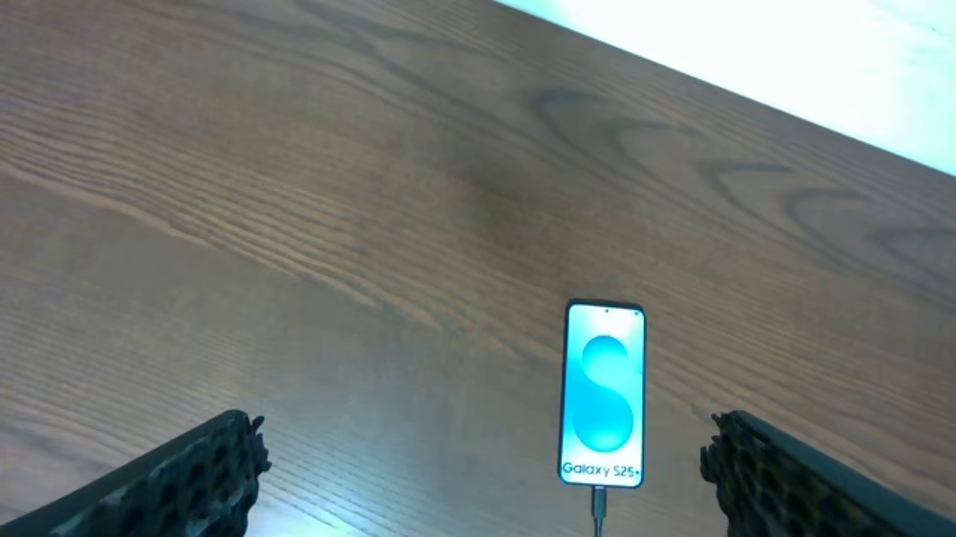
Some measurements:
Q1. how far left or right do the fingers have to go to be in line with the phone seen at <605, 325>
A1. Right 4.5 inches

Q2. Where along the depth axis is the phone seen at <605, 325>, counting from the camera?
A2. 17.6 inches

